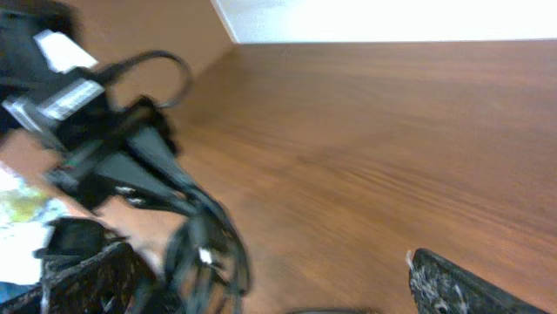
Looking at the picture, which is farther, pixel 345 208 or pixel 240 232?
pixel 240 232

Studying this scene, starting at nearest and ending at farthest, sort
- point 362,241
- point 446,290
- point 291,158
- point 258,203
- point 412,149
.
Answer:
point 446,290 < point 362,241 < point 412,149 < point 258,203 < point 291,158

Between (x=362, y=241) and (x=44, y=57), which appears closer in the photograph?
(x=44, y=57)

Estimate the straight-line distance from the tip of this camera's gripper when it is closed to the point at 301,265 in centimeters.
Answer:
32.5

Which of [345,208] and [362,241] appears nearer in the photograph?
[362,241]

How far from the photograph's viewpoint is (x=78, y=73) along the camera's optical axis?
170mm

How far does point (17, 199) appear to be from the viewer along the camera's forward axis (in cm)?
180.4

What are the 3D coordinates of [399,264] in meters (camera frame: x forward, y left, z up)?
(0.348, -0.152, -0.134)

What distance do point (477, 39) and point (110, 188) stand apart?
712 mm

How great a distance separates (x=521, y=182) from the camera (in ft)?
1.180

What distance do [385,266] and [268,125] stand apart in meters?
0.404

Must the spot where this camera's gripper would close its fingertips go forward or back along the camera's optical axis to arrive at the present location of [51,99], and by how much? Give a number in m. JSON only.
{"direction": "forward", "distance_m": 0.063}

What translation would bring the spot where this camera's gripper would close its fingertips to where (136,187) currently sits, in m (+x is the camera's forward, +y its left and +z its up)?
(0.115, 0.104, 0.012)

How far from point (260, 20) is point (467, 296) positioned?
1.020 m

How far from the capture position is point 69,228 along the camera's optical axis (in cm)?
37.2

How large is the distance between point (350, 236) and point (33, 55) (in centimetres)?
39.1

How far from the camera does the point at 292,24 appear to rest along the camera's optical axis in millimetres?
877

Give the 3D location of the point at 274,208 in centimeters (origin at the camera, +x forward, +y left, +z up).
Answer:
(48.5, 0.3, -8.8)

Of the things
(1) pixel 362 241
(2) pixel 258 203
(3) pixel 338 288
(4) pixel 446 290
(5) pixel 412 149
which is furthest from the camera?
(2) pixel 258 203

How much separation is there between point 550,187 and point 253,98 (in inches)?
24.33

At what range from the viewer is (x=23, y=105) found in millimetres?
156

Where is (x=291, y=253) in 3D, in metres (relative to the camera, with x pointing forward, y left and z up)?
(0.415, -0.023, -0.142)

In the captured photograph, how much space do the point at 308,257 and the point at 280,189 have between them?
0.142 meters

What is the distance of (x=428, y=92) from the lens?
53.6cm

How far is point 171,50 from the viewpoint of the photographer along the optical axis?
950 millimetres

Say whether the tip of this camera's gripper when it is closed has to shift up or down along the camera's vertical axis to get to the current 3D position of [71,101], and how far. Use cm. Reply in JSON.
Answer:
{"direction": "up", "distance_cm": 6.7}

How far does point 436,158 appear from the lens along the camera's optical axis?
0.431 m
